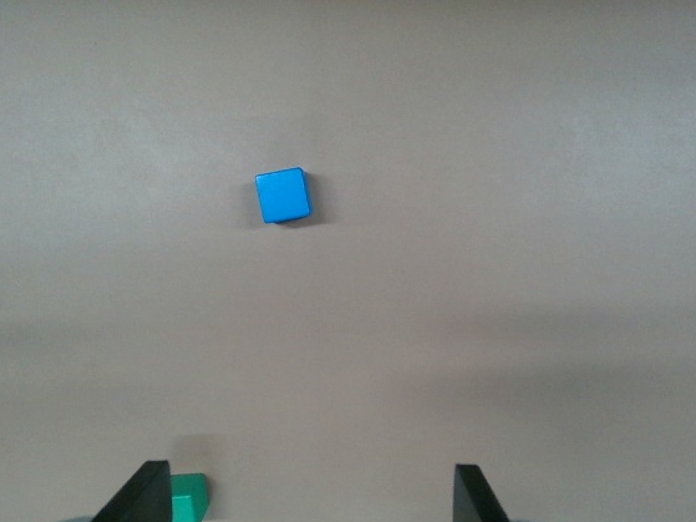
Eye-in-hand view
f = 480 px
Teleop here, how wide is the blue block at (x=284, y=198) so I can set the jaws? A rough figure will do. Tell me briefly.
2in or so.
Tell me the distance between the camera and the green cube at (x=189, y=486). A rough figure will do. Tell me briefly.
Depth: 23in.
how far away is the blue block at (x=284, y=198) from the camera in this shot
A rough figure will do. Tell me briefly.
Its depth is about 20in.
